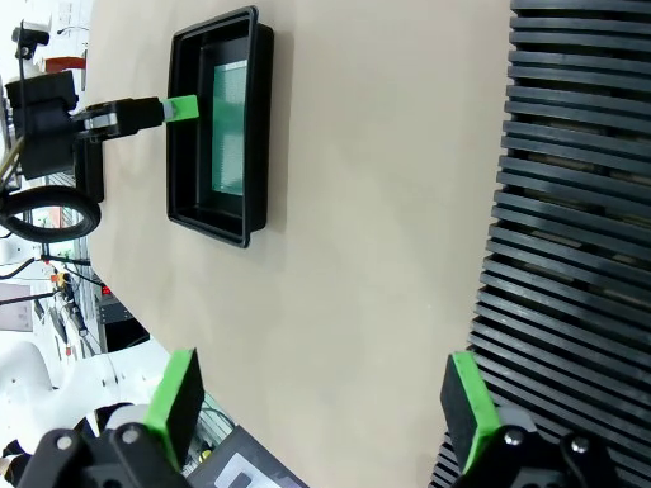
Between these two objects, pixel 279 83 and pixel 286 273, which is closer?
pixel 279 83

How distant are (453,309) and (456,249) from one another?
0.035m

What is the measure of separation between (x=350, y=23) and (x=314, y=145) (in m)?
0.091

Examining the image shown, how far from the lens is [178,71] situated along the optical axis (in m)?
0.399

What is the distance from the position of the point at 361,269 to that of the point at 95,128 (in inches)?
9.87

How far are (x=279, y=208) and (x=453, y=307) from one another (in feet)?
0.550

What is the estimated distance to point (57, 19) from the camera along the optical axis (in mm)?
2656

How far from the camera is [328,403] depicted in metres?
0.349

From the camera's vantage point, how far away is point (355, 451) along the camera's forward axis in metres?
0.331

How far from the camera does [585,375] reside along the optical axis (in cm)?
17.1

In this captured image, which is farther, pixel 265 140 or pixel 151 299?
pixel 151 299

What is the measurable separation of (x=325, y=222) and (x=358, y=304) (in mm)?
63

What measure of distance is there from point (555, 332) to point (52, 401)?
87.0 centimetres

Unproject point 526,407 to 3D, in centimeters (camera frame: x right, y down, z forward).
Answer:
(9.7, 7.9, 19.6)

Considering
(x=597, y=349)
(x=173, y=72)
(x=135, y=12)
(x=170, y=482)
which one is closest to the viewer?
(x=170, y=482)

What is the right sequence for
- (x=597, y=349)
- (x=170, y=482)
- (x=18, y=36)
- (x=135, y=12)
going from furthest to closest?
(x=135, y=12) > (x=18, y=36) > (x=597, y=349) > (x=170, y=482)

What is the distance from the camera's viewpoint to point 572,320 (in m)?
0.180

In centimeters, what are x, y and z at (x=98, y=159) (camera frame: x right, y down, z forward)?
(-41.1, -15.3, 74.4)

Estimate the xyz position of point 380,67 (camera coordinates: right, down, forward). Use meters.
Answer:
(0.034, -0.109, 0.266)

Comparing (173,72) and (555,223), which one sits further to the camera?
(173,72)

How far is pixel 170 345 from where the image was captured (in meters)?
0.597

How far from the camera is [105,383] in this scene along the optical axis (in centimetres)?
82.0

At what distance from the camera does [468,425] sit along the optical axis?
0.331ft
